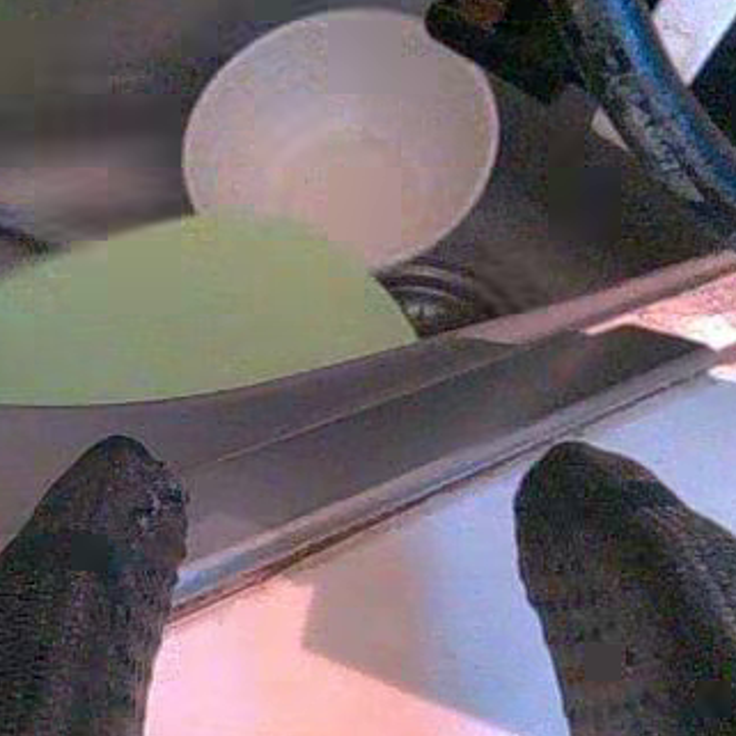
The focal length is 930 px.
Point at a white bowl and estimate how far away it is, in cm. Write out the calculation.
Position in the image: (349, 127)
Opposite edges: (212, 82), (488, 174)
Apparent span = √((488 - 212)² + (174 - 82)²) = 291 px
True span ≈ 15.2 cm
Distance = focal length · true span / apparent span = 930 · 15.2 / 291 = 48.6 cm
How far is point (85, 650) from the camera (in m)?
0.070
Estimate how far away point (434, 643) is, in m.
0.139
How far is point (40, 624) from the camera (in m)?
0.070
